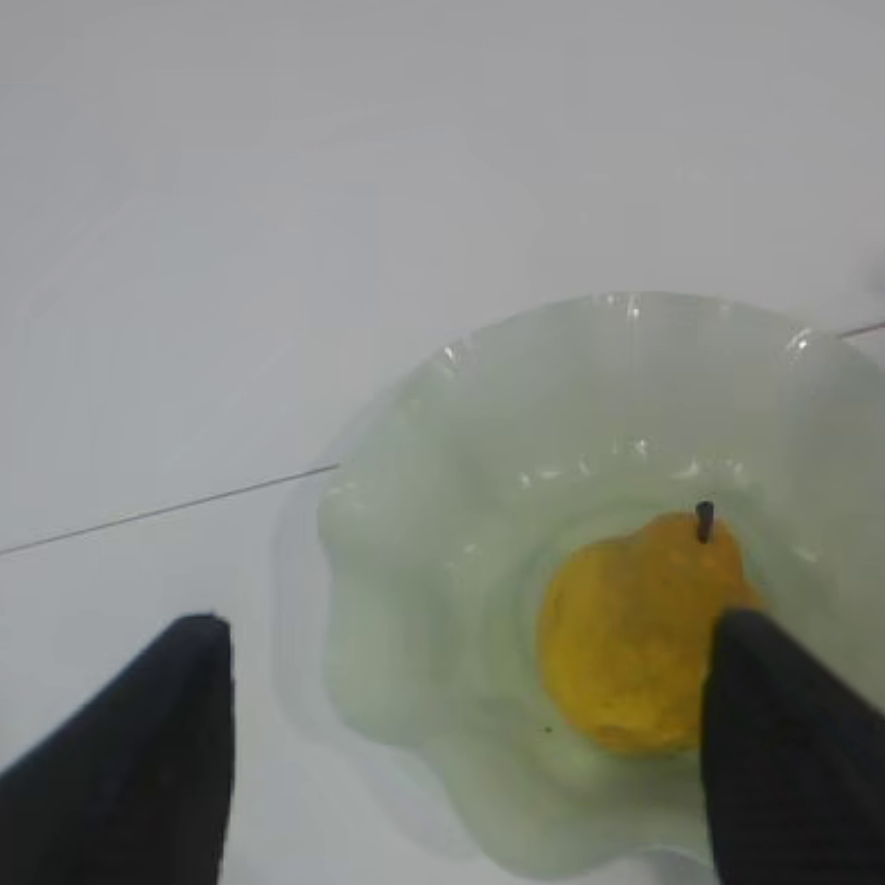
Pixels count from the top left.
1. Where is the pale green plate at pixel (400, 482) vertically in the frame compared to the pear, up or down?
Up.
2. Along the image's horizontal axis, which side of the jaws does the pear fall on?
Right.
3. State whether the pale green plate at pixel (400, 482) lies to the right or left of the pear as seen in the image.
Left.
